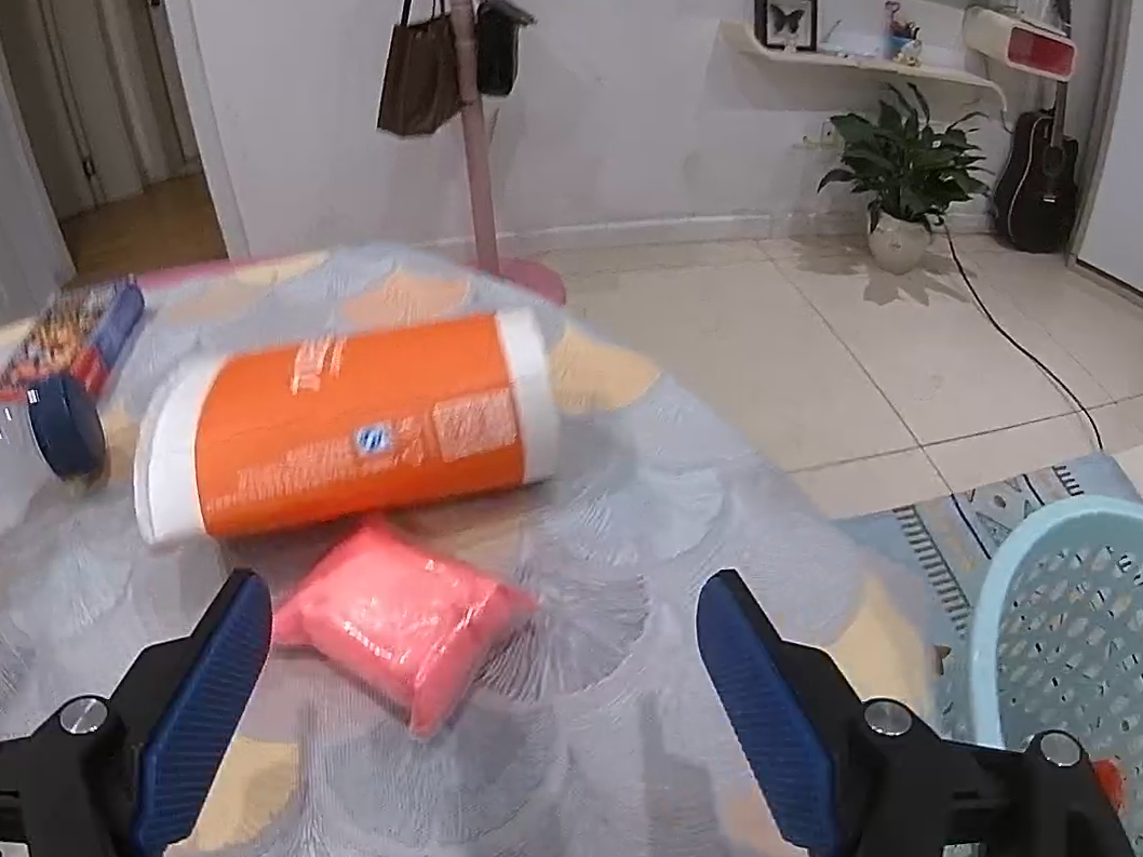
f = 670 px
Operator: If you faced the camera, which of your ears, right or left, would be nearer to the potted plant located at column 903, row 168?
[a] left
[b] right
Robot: [a]
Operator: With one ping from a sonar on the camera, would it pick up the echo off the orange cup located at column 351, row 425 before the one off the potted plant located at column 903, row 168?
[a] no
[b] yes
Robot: [b]
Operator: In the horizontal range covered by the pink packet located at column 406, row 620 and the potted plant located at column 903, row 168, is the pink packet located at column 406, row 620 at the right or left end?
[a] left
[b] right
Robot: [a]
